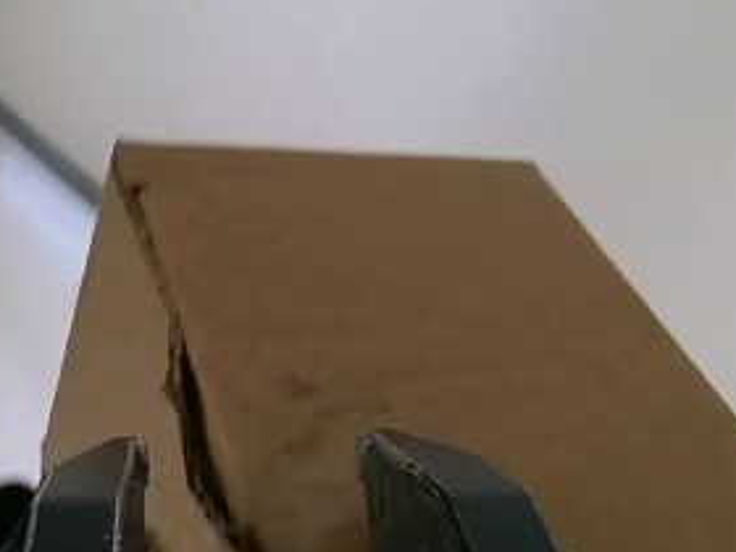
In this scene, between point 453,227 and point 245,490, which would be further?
point 453,227

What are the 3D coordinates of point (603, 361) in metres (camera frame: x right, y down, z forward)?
(0.032, 0.012, 0.146)

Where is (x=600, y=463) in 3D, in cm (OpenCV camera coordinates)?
(2.8, 2.3, 12.9)

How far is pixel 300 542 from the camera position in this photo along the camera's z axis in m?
0.098

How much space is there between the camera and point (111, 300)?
0.133m

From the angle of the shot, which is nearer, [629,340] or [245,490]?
[245,490]

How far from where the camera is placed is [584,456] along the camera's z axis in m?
0.129

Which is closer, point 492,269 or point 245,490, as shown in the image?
point 245,490

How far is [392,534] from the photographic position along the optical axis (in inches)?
3.55

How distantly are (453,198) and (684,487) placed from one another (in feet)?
0.187

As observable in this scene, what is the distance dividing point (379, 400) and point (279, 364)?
12 millimetres

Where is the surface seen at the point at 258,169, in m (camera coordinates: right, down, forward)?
(-0.016, -0.016, 0.156)

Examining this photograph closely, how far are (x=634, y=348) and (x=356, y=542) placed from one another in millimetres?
67

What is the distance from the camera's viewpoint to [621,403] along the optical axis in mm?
141

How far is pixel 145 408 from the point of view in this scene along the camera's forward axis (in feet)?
0.389

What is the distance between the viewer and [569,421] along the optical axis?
0.436 feet

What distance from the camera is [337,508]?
10.2cm

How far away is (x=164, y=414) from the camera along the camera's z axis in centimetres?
11.6

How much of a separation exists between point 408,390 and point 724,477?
0.045 metres

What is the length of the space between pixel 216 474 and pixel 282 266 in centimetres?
3.4
